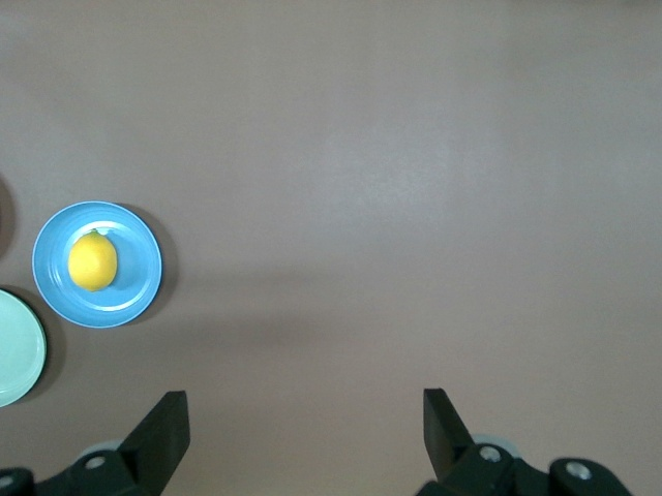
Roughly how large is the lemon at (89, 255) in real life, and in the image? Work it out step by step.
Physical span ≈ 8.0 cm
Opposite edges: (80, 238), (105, 287)
Apparent span = √((105 − 80)² + (287 − 238)²) = 55 px
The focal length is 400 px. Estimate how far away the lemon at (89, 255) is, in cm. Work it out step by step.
Depth = focal length × physical span / apparent span = 400 × 8.0 / 55 = 58.2 cm
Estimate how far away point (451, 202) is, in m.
0.634
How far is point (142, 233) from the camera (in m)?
0.631
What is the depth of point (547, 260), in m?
0.642
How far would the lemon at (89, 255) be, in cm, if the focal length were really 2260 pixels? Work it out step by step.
Depth = focal length × physical span / apparent span = 2260 × 8.0 / 55 = 328.7 cm
